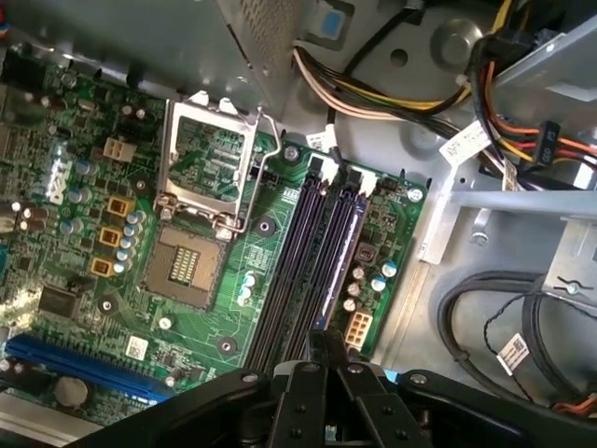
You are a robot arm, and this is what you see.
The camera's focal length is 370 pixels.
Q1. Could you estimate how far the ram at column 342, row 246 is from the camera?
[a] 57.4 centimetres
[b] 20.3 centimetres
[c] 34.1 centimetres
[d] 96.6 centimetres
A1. b

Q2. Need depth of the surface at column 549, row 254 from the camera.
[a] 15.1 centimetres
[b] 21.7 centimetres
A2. b

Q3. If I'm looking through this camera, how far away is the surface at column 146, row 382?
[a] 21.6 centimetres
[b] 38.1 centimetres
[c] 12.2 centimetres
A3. a

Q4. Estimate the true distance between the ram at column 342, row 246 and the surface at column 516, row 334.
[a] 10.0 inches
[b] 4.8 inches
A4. b

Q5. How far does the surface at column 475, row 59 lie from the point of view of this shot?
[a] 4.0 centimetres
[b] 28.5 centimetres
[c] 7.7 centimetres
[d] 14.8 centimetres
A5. d

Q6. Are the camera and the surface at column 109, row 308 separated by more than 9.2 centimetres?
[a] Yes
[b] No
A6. a

